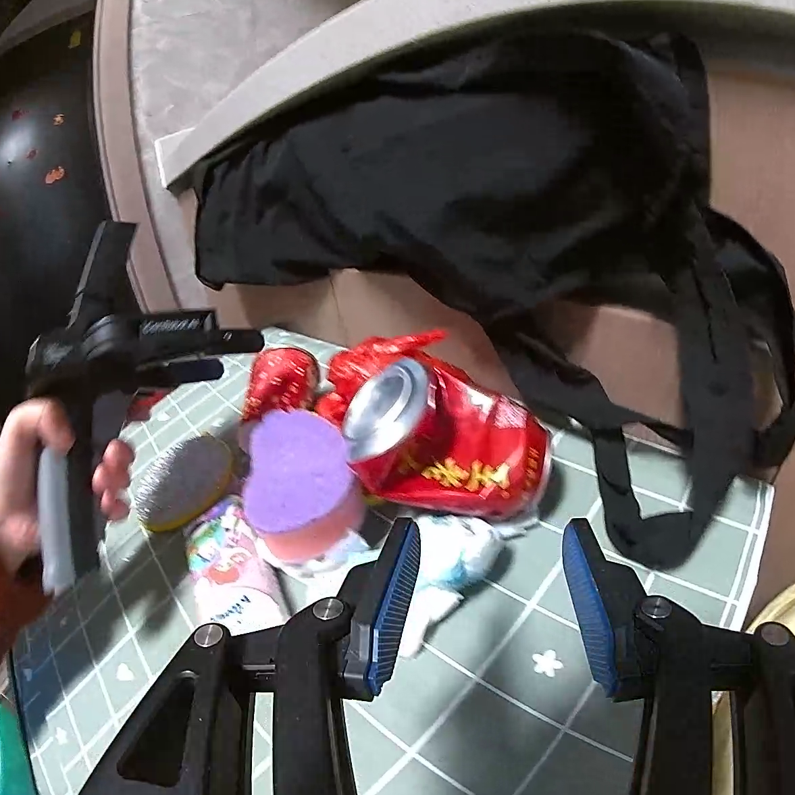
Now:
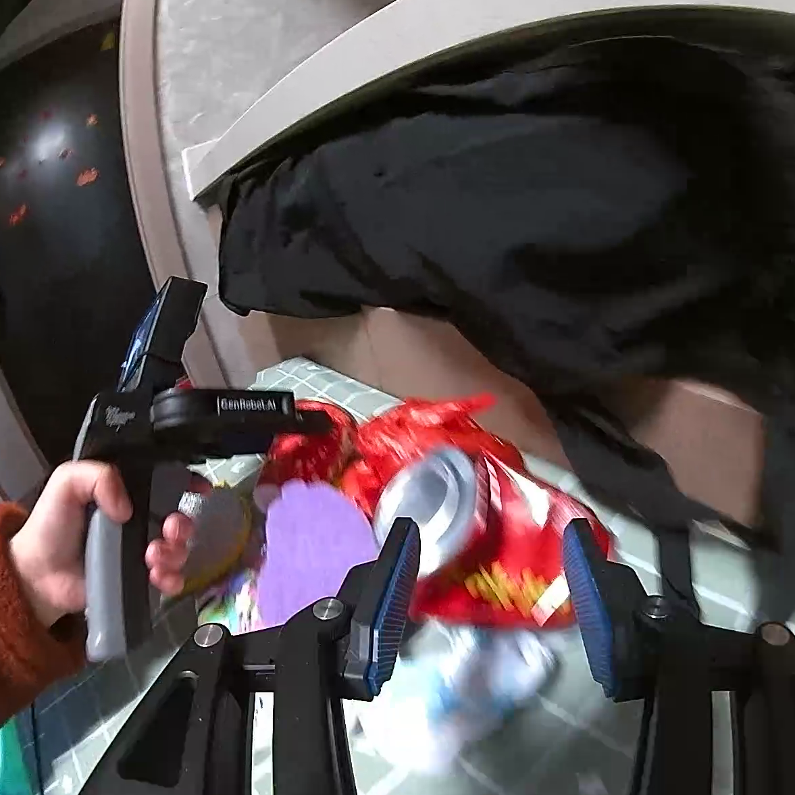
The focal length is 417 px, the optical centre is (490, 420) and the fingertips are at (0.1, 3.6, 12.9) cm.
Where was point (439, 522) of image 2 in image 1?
[395, 410]
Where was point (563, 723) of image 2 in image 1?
[519, 605]
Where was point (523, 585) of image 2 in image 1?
[472, 474]
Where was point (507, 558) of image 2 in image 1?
[458, 453]
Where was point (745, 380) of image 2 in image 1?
[657, 298]
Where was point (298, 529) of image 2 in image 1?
[277, 445]
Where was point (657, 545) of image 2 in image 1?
[594, 449]
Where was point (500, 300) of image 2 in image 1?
[447, 245]
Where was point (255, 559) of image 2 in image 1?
[240, 486]
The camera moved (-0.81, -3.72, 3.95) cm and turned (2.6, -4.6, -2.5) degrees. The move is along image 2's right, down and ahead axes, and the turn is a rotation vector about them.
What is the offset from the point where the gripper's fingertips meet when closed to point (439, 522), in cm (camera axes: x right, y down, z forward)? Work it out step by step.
In image 1: (395, 410)
Lens distortion: small
Without the rotation = (395, 410) rotated by (-2.6, 4.6, 2.5) degrees = (430, 426)
Shift in y = 426 - 522 = -96 px
Pixels from centre = 426 - 420 = 6 px
Depth = (focal length * move down - pixels from centre * move ahead) / shift = (417 * (-3.72) - 6 * 3.95) / (-96) = (-1551.24 - 23.7) / (-96) = -1574.94 / (-96) = 16.4 cm
Right of the camera = (x - centre x) * depth / focal length = (439 - 490) * 16.4 / 417 = -2.0 cm
Down from the camera = (y - centre y) * depth / focal length = (522 - 420) * 16.4 / 417 = 4.0 cm
Offset = (right, down, depth) - fingertips = (-2.0, 4.0, 16.4) - (0.1, 3.6, 12.9) = (-2.1, 0.4, 3.5) cm
Between the fingers? no
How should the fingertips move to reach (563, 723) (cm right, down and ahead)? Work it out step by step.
In image 1: (519, 605)
Lens distortion: too large to triangulate
Depth ~ 15.7 cm
Right of the camera ~ 3.5 cm
Down from the camera ~ 14.4 cm
Offset = (right, down, depth) - fingertips = (3.5, 14.4, 15.7) - (0.1, 3.6, 12.9) = (3.4, 10.8, 2.8) cm
Between the fingers? no
